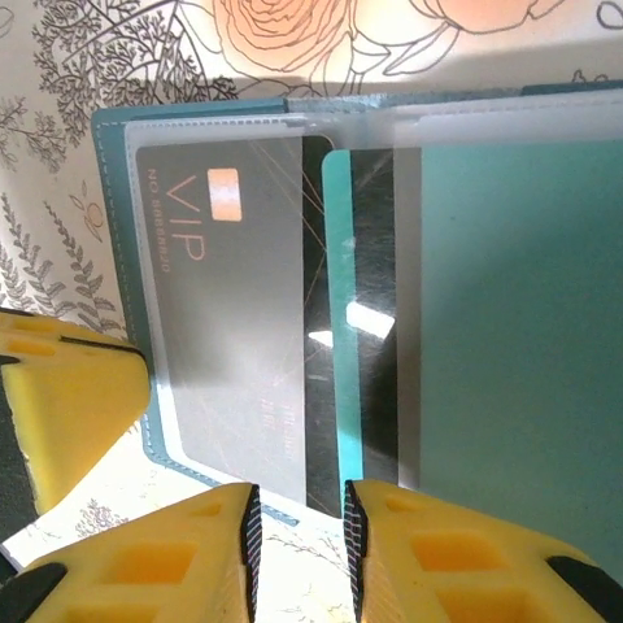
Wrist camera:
(1) The gripper must shift which way to line up with the teal-looking card at (x=540, y=327), left or right? Use a full sentence.
Solution: Measured against the claw, the teal-looking card at (x=540, y=327) lies right.
(2) Up or down in the image to point at the teal-looking card at (x=540, y=327)? Use a full sentence.
Solution: Judging by the wrist camera, the tool tip reaches alignment with the teal-looking card at (x=540, y=327) by moving up.
